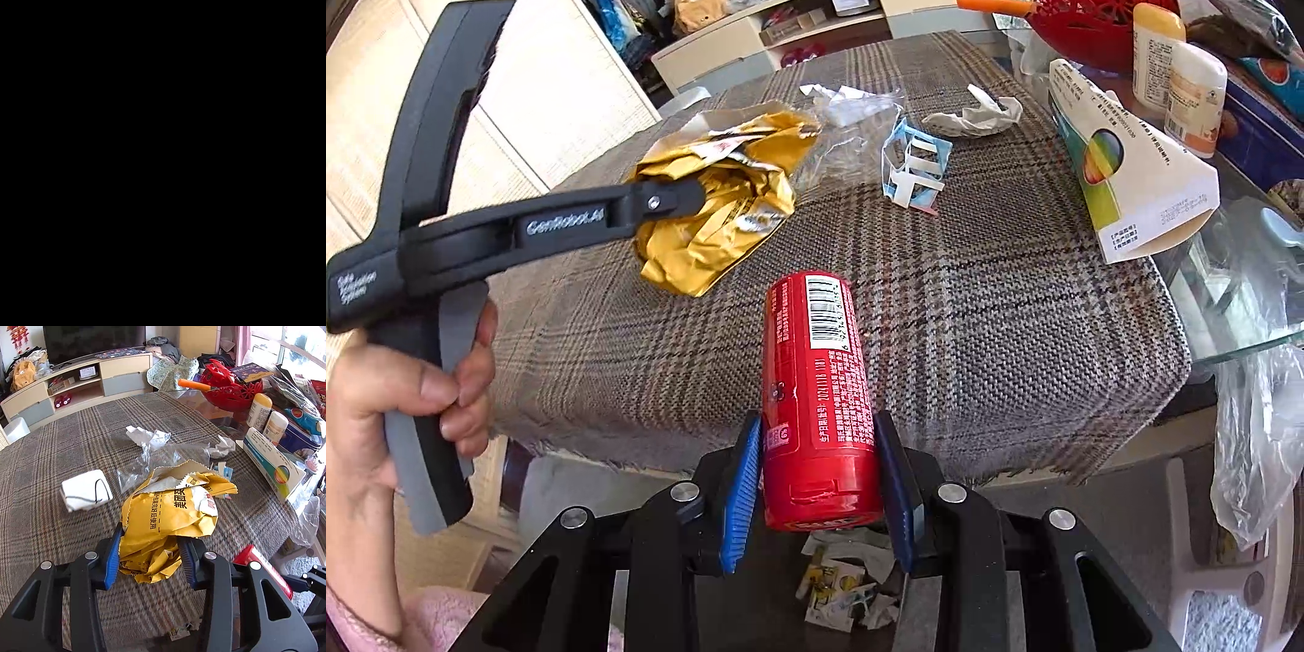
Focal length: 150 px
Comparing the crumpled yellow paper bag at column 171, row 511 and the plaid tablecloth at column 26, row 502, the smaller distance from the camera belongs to the crumpled yellow paper bag.
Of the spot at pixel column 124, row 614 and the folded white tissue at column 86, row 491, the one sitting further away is the folded white tissue at column 86, row 491.
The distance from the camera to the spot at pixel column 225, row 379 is 0.344 metres.
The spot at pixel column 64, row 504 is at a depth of 0.198 metres.
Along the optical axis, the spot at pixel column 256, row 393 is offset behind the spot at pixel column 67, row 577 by 0.232 metres.
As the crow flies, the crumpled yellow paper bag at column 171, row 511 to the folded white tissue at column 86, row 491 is 0.123 metres.
